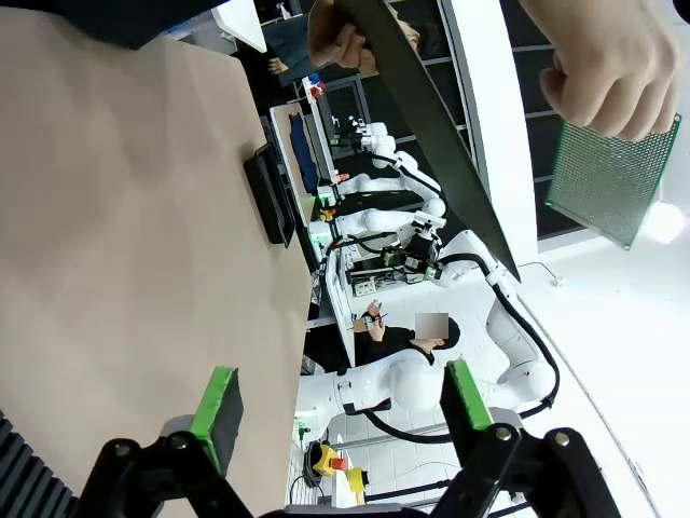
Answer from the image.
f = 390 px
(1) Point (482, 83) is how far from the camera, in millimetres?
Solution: 4007 mm
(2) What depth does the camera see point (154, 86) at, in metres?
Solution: 0.370 m
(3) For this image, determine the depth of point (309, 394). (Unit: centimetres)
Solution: 93.8 cm
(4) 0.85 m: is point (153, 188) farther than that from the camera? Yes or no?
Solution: no
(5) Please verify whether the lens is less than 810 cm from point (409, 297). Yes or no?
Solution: yes
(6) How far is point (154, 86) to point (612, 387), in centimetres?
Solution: 363.4 cm
